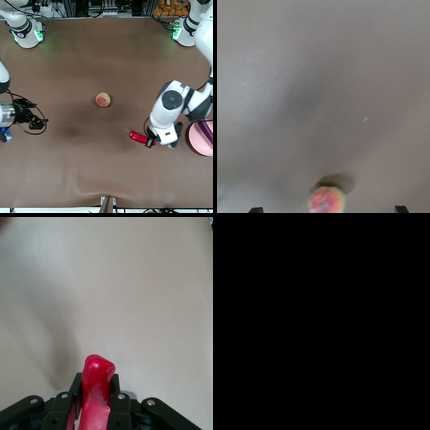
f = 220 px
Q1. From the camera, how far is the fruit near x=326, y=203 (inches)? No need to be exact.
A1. 17

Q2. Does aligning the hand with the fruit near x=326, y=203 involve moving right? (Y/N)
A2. N

